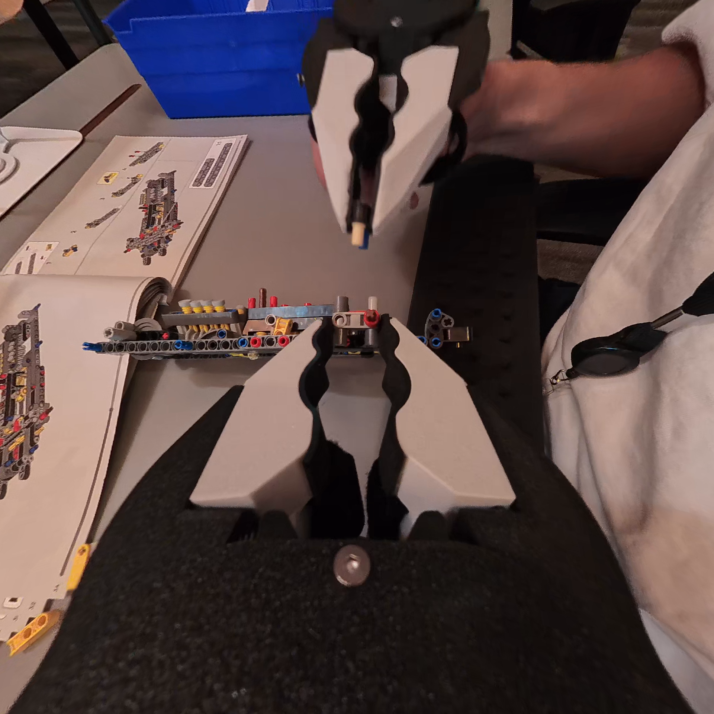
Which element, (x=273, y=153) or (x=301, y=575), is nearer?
(x=301, y=575)

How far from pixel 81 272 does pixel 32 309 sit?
5.4 cm

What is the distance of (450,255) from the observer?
0.862 ft

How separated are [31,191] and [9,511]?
39.3cm

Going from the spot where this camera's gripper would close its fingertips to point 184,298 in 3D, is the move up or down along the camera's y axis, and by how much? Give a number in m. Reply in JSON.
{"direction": "up", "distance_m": 0.041}

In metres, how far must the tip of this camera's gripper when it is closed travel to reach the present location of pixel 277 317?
0.05

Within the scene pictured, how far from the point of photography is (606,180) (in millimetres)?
343

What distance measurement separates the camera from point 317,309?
0.17m

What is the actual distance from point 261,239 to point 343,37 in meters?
0.19

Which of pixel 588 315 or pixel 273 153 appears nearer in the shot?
pixel 588 315

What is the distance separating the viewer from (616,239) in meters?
0.22

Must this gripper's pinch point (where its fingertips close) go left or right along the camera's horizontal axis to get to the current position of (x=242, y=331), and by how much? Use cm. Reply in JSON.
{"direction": "left", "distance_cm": 7.1}

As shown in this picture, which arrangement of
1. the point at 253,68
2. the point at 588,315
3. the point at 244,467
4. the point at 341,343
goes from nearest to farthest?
the point at 244,467 < the point at 341,343 < the point at 588,315 < the point at 253,68

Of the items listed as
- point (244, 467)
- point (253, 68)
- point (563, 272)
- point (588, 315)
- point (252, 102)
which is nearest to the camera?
point (244, 467)

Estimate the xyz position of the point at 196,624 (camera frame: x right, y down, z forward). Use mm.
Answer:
(-23, 39, 43)

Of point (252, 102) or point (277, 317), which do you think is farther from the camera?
point (252, 102)

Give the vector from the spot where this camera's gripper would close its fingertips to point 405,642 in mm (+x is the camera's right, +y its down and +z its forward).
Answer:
(7, 54, -111)

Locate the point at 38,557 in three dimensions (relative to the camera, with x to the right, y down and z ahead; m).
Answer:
(-0.201, 0.127, 0.189)

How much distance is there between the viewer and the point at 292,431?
0.08 meters

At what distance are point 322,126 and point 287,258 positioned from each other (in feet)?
0.56

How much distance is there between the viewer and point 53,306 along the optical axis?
262 millimetres

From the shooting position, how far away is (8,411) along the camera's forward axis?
0.762 feet

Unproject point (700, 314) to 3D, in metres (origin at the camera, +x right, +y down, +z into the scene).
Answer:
(0.162, -0.020, 0.141)

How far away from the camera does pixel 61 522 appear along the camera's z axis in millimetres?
198

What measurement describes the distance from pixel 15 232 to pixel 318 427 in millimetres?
483

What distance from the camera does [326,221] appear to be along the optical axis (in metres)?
0.32

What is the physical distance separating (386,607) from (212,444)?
0.05 metres
